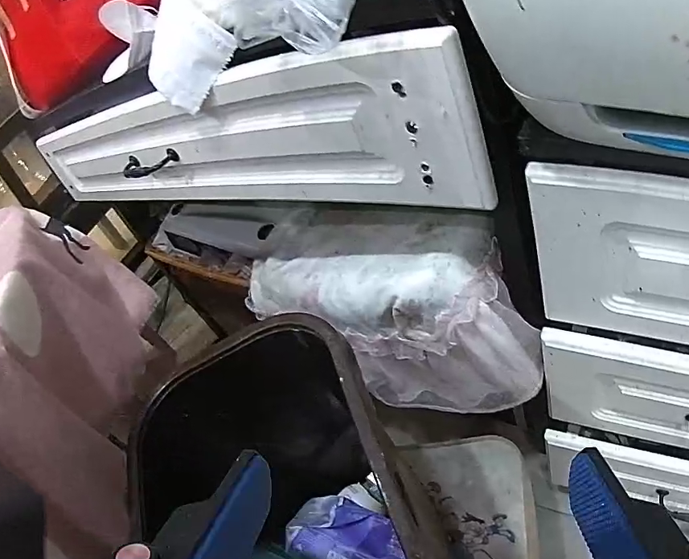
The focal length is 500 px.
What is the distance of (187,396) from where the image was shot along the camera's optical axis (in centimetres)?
41.9

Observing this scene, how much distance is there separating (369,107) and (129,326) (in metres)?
0.29

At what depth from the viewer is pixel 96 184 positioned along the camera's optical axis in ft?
2.31

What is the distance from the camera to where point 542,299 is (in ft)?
1.39

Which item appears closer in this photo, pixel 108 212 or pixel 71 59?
pixel 71 59

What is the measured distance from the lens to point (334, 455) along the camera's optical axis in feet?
1.76

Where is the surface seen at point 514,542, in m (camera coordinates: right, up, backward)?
(0.186, -0.296, -0.476)

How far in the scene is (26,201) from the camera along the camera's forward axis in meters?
1.25

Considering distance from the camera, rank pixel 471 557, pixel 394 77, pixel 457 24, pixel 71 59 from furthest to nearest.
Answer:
pixel 71 59, pixel 471 557, pixel 394 77, pixel 457 24

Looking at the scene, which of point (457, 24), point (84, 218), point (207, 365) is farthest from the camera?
point (84, 218)

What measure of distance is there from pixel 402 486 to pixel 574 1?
282 millimetres

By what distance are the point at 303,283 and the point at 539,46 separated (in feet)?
1.27

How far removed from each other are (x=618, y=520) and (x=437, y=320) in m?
0.38

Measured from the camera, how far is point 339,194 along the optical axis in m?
0.43

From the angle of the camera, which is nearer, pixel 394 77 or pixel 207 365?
pixel 394 77

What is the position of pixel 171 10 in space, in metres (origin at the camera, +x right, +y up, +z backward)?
(-0.159, 0.238, -0.372)

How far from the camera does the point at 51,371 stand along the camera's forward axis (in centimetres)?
31.6

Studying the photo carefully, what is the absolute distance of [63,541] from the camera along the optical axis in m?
0.26

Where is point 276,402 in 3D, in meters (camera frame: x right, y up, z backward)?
(-0.067, -0.116, -0.463)

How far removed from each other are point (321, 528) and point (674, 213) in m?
0.45

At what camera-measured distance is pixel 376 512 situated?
18.74 inches

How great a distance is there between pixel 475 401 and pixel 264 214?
42.5cm
